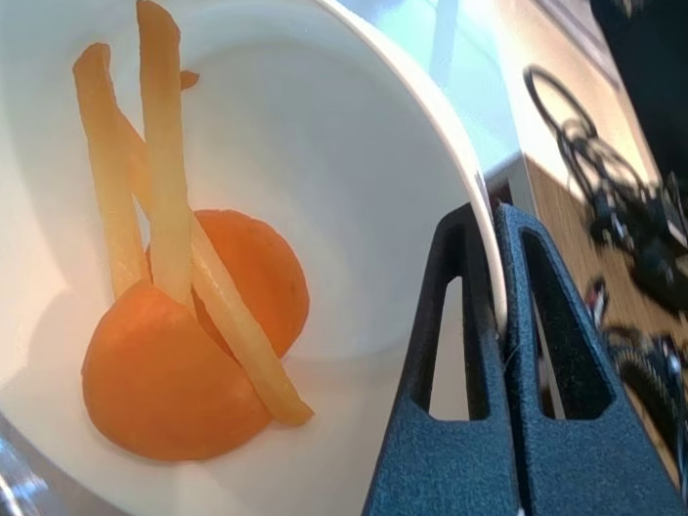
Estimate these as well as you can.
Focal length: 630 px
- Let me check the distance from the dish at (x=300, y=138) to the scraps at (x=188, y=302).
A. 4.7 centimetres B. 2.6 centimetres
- A
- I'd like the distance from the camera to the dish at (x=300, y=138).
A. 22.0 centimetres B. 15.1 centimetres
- B
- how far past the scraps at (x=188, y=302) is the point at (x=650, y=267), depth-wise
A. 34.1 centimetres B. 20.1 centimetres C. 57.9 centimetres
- A
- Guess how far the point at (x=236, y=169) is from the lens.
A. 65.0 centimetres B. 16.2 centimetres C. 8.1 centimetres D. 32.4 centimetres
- B
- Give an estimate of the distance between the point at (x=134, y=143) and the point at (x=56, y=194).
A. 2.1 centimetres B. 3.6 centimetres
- A
